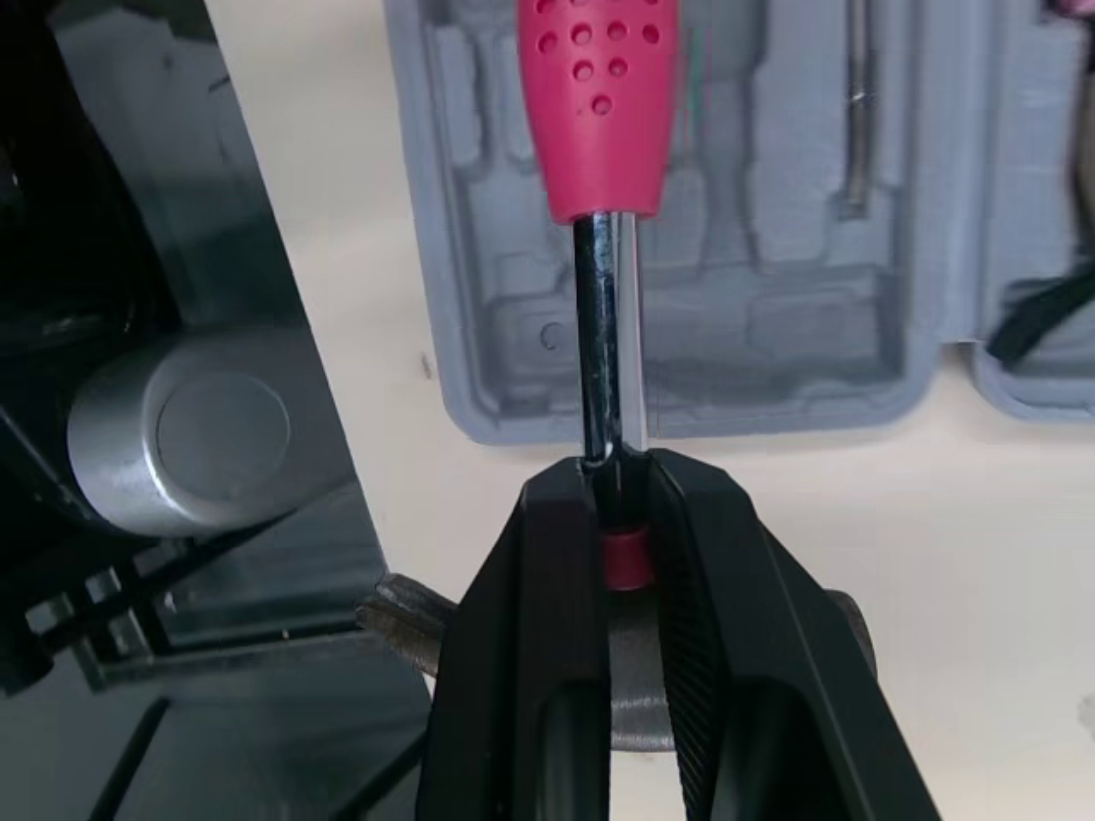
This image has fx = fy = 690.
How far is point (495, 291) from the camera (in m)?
0.17
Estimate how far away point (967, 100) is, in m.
0.14
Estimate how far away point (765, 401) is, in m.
0.16
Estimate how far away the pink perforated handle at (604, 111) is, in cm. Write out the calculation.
Real size ≈ 2.0 cm
Opposite edges: (529, 111), (673, 111)
Size in the image = 673 - 529 = 144 px
Distance = focal length * real size / size in the image = 690 * 2.0 / 144 = 9.6 cm
